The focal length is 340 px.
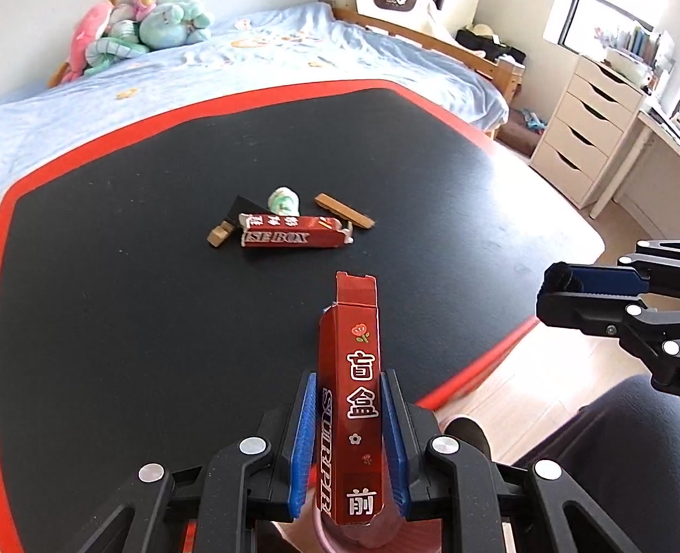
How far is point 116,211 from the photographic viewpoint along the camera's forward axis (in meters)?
0.290

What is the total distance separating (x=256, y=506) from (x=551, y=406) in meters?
0.891

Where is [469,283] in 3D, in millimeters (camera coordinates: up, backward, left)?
(-5, -276, -111)

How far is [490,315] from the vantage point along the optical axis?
0.258 metres

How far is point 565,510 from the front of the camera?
48mm

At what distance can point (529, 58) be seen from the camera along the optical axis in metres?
1.563

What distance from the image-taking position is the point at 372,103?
19.40 inches

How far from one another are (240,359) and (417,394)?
120mm

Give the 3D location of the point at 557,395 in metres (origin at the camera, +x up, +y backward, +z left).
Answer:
(-0.305, -0.717, -0.578)

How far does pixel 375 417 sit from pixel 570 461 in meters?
0.302

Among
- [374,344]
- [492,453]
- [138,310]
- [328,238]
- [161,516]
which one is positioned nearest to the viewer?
[161,516]

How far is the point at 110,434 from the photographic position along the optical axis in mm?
166

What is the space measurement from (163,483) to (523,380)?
87.4cm

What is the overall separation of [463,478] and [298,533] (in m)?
0.611

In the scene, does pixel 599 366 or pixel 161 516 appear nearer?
pixel 161 516

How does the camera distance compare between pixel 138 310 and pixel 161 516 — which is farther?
pixel 138 310

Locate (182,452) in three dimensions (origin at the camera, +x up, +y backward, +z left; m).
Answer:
(-0.105, -0.169, 0.097)

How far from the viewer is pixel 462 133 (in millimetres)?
469

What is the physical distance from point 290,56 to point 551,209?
0.867 metres

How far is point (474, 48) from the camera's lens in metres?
1.593

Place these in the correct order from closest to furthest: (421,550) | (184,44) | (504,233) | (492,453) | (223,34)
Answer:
(504,233)
(421,550)
(492,453)
(184,44)
(223,34)

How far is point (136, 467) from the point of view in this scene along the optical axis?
0.157 m
